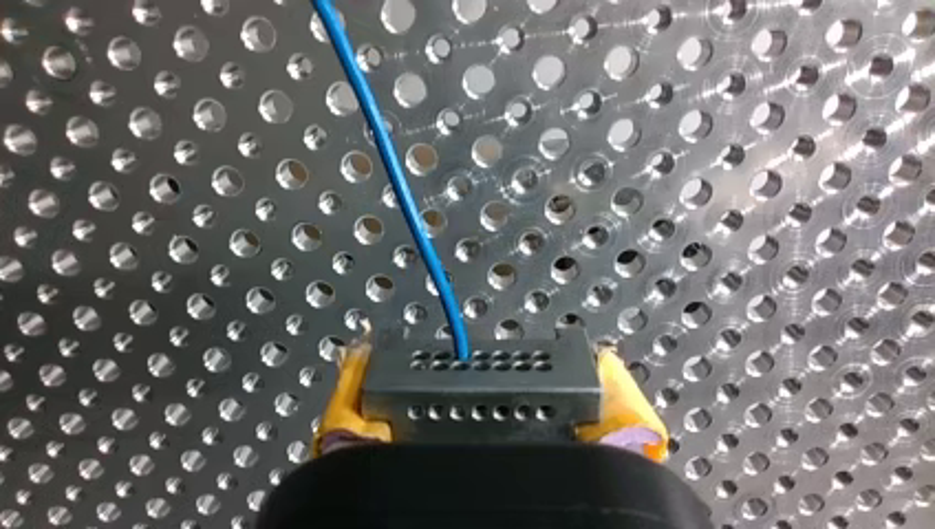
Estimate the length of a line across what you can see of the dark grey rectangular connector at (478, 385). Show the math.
Actual size ≈ 4.0 cm
Endpoints: (364, 387), (598, 384)
Apparent size = √((598 - 364)² + (387 - 384)²) = 234 px
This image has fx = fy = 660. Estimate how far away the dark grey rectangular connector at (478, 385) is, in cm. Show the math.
Distance = focal length · actual size / apparent size = 660 · 4.0 / 234 = 11.3 cm
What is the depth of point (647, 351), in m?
0.220
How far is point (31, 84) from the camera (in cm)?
19.6
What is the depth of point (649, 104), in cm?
19.1
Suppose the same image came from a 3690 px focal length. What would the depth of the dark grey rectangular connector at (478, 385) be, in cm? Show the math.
Distance = focal length · actual size / apparent size = 3690 · 4.0 / 234 = 63.1 cm
